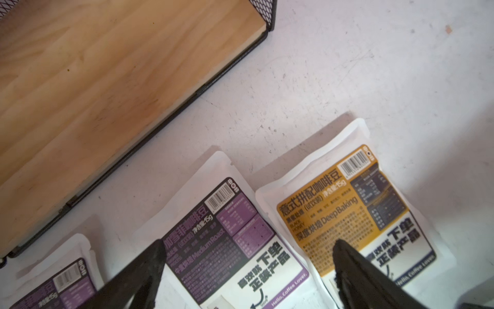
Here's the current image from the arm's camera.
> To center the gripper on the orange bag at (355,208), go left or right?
right
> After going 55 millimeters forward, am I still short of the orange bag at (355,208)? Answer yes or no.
no
